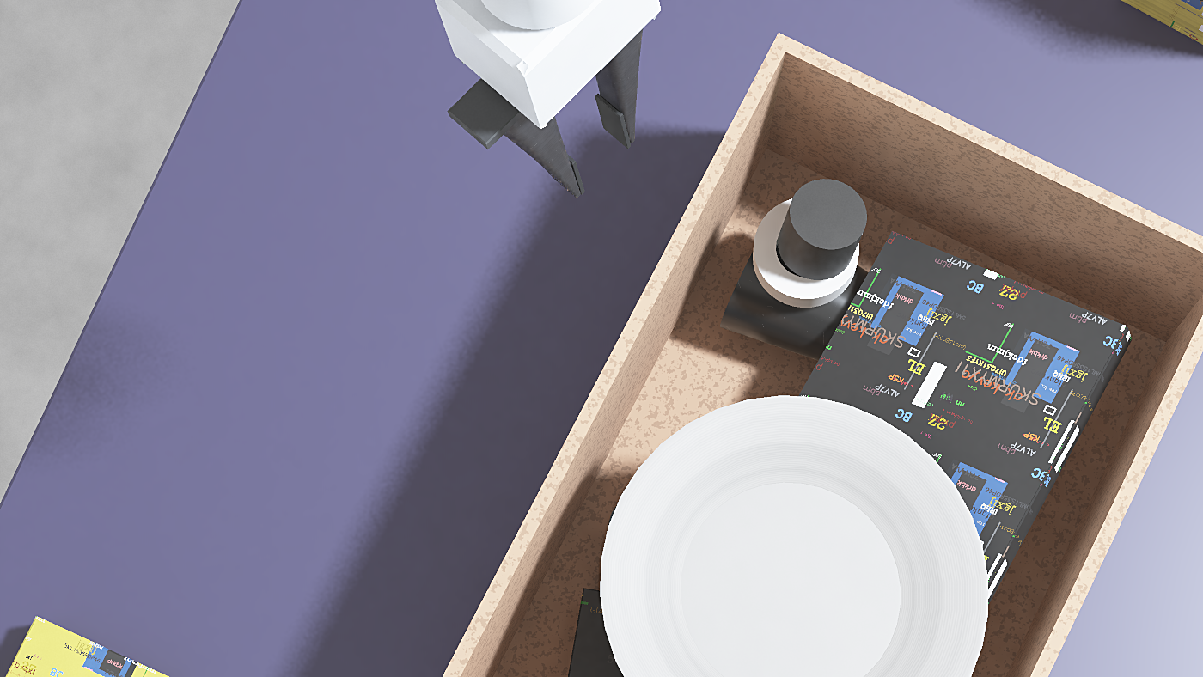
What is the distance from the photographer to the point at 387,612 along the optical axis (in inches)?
65.73

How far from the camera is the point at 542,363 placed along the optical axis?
1.702m

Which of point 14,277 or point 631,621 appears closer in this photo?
point 631,621

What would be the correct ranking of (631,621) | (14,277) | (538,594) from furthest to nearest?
(14,277)
(538,594)
(631,621)

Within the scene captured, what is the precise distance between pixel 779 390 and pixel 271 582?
0.295 m

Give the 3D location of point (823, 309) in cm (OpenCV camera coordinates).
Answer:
(11.8, -1.5, 164.3)

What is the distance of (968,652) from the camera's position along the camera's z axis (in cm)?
153.8

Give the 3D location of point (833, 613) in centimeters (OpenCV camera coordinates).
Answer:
(11.6, 13.8, 154.9)

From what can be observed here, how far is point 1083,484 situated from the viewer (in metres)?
1.685

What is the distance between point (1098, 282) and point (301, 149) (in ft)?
1.463

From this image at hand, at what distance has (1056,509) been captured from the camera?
66.20 inches

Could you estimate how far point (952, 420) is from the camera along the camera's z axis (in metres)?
1.593

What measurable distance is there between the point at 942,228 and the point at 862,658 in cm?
28.1

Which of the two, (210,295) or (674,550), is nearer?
(674,550)

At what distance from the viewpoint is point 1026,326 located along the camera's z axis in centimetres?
160.3

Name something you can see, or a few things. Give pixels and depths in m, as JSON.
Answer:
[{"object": "cylinder", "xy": [821, 229], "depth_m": 1.580}]

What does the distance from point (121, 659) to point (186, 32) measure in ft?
3.238

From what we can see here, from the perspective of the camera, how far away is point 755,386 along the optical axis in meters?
1.697
